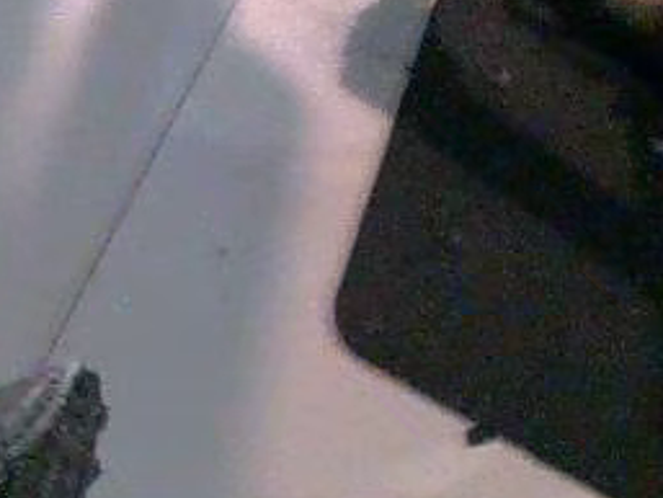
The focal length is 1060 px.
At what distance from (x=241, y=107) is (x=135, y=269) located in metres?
0.204

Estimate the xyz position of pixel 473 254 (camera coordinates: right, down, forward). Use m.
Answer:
(0.134, 0.005, 1.025)

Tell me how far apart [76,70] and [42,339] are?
0.849 feet

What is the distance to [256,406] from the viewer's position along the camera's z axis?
0.858m

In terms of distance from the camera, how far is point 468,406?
3.112ft

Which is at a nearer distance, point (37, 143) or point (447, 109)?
point (37, 143)

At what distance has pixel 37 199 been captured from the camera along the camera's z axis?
848 mm

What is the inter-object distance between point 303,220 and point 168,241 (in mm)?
135

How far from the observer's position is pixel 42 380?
105 mm

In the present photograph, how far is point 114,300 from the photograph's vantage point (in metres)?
0.837

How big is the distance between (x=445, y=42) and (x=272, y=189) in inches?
12.52

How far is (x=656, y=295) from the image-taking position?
1116 mm

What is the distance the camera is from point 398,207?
1007 mm

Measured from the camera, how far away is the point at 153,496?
0.785 metres

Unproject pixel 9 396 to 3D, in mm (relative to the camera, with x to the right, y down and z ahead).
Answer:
(-32, 15, 101)

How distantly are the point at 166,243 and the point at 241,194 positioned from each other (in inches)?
3.53

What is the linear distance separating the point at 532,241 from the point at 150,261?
0.403m

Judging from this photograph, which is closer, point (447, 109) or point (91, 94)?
point (91, 94)

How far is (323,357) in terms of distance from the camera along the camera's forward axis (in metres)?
0.905

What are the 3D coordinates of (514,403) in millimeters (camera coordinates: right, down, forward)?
(163, 140, 972)
